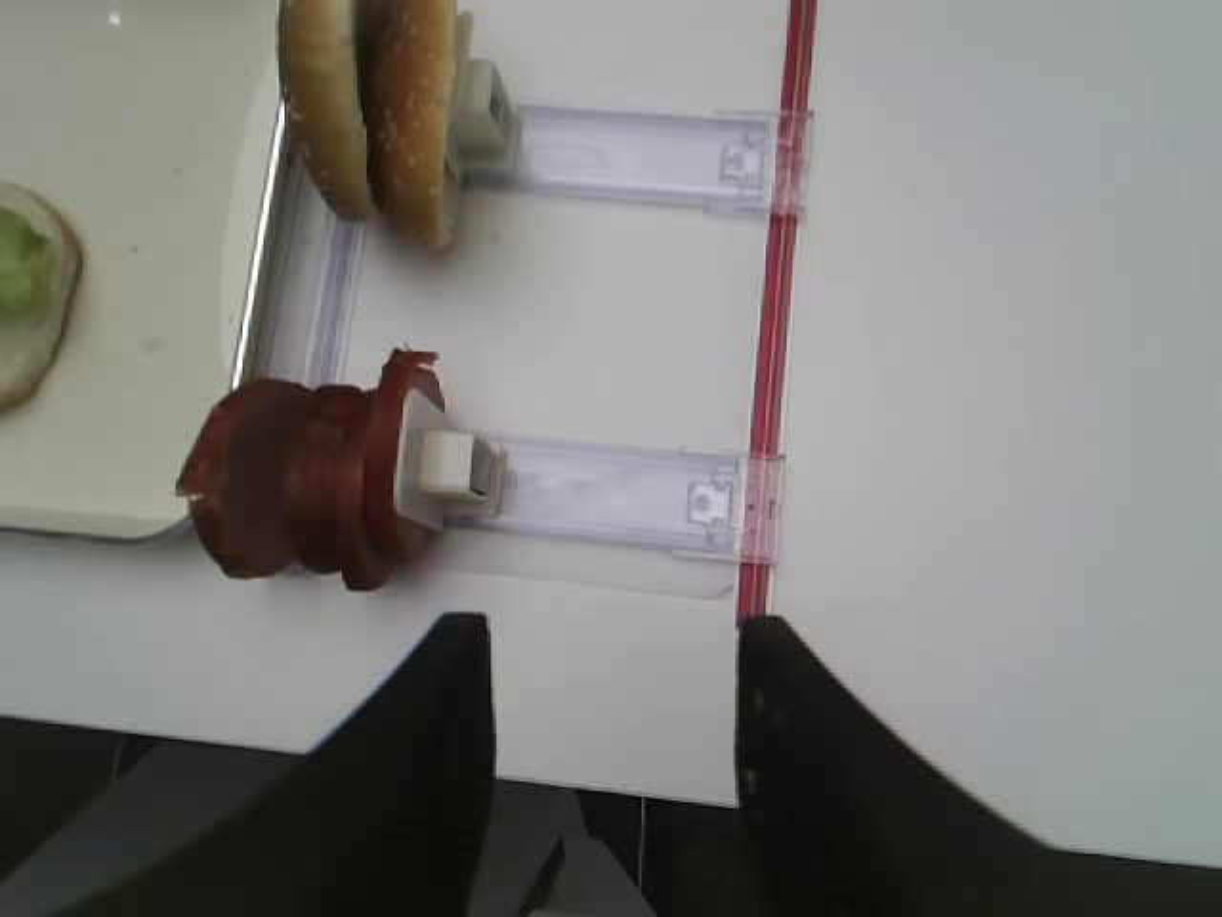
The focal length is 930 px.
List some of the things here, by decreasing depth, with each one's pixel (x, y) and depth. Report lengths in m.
1. white tray: [149, 125], 0.367 m
2. bun with lettuce: [41, 256], 0.339 m
3. white plastic block: [447, 457], 0.292 m
4. sesame burger bun: [411, 75], 0.278 m
5. sesame burger bun: [319, 42], 0.266 m

